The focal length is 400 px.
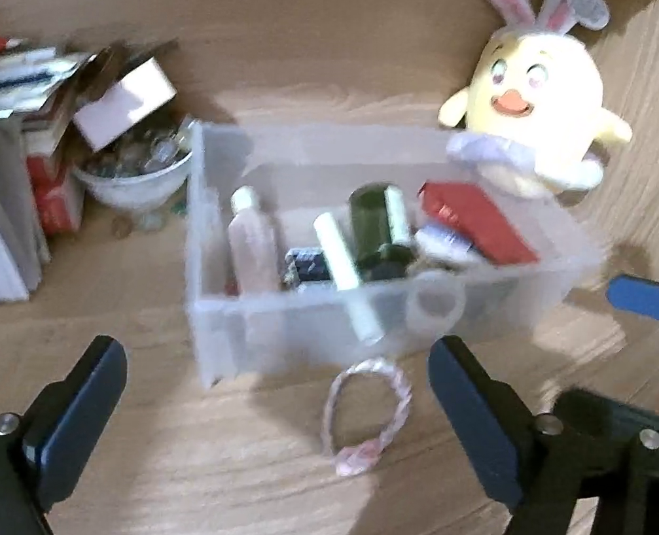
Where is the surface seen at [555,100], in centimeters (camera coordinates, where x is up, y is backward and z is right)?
(14.5, -30.5, 21.4)

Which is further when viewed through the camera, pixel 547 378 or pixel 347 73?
pixel 347 73

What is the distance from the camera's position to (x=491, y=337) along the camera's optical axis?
269mm

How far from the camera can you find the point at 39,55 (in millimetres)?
200

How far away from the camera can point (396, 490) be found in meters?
0.188

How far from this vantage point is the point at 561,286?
24.4 cm

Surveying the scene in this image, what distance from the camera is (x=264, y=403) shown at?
215 mm

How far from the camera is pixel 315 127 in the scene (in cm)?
28.4

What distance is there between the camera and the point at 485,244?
0.281 meters

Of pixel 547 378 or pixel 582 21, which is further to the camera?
pixel 582 21

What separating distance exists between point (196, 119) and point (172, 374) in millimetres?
240

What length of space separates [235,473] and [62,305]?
162mm

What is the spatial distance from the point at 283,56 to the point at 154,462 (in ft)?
1.105

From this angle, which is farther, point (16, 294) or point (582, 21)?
point (582, 21)

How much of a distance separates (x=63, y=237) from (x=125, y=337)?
0.118 meters

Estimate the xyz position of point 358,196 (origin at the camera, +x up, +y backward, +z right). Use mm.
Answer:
(49, -276, 21)

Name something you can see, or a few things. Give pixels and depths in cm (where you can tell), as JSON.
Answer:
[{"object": "tape roll", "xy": [435, 304], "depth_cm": 20.9}, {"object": "clear pink bottle", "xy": [251, 239]}, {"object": "green bottle", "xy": [377, 226], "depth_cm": 26.3}, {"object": "clear plastic bin", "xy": [212, 304]}, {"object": "red box", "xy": [474, 219], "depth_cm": 30.6}, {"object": "pink-and-white braided bracelet", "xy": [366, 416]}]

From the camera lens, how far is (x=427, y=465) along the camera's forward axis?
0.657ft
